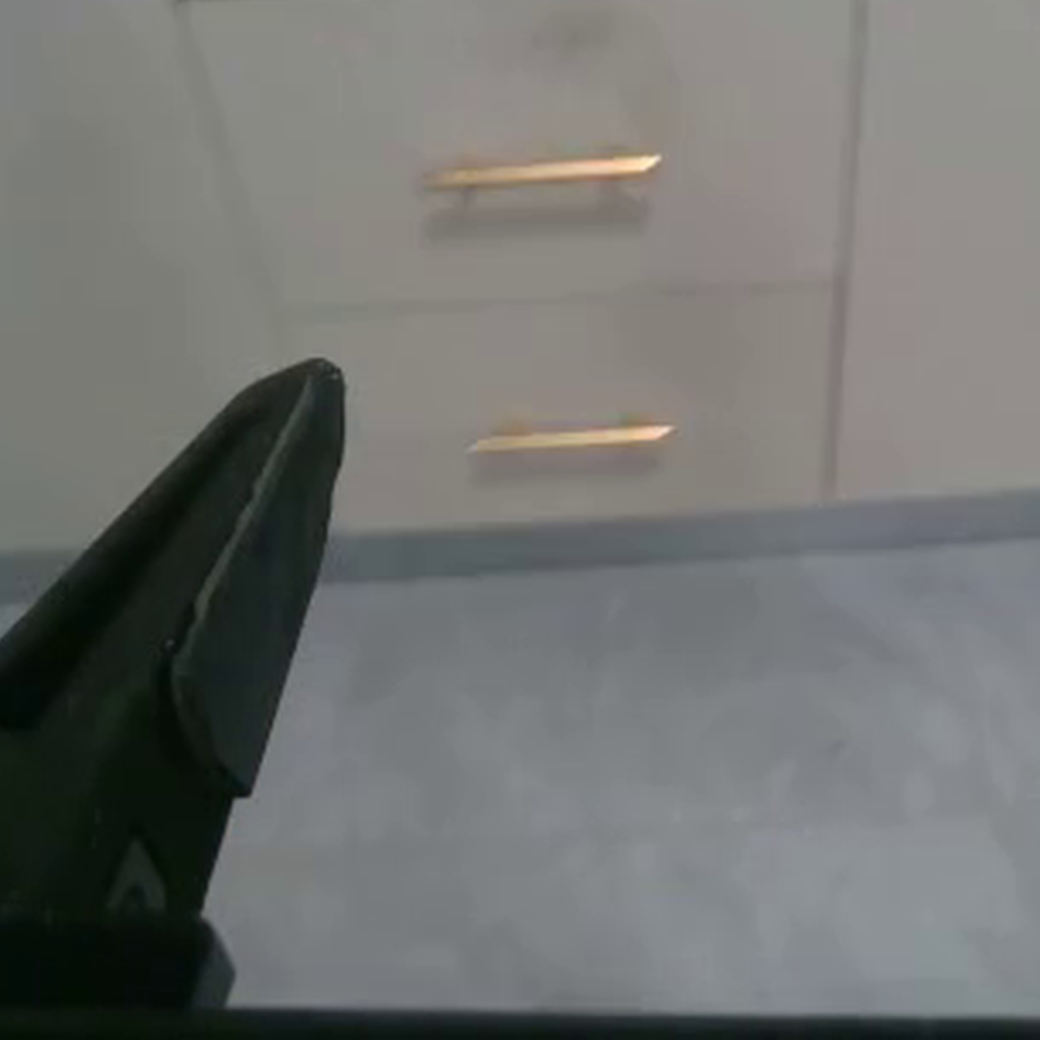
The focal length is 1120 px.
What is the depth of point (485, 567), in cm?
101.3
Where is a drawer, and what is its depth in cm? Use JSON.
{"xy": [373, 86], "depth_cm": 68.2}
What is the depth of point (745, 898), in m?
0.78
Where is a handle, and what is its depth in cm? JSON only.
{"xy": [615, 168], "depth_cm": 71.8}
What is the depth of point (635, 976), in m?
0.74
